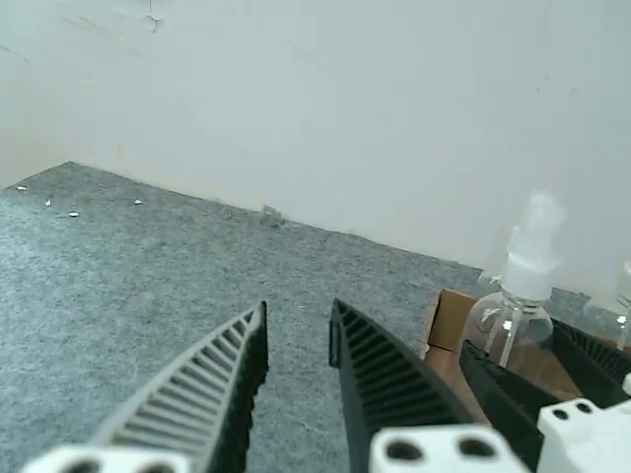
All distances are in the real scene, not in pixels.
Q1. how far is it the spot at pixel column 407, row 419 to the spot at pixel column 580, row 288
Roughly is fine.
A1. Around 45cm, point to point.

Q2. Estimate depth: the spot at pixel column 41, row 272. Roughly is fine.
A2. Roughly 38cm.

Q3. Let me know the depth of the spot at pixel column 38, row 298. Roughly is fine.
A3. Roughly 35cm from the viewpoint.

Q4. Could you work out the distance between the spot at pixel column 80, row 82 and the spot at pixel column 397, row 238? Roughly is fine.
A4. Looks like 42cm.

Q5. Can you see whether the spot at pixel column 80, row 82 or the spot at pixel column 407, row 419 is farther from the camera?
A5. The spot at pixel column 80, row 82, it's more distant.

